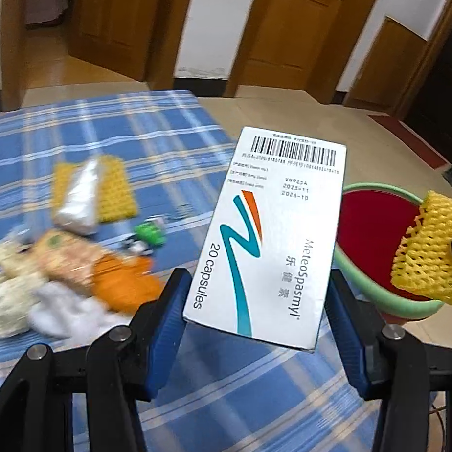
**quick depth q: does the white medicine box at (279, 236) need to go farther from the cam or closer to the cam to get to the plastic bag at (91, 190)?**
farther

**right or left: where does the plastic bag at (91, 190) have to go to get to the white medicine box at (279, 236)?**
right

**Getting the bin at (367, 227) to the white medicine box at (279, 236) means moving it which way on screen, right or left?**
left

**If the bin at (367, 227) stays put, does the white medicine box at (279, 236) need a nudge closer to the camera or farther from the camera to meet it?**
farther

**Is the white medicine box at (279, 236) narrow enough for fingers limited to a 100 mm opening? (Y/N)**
Y

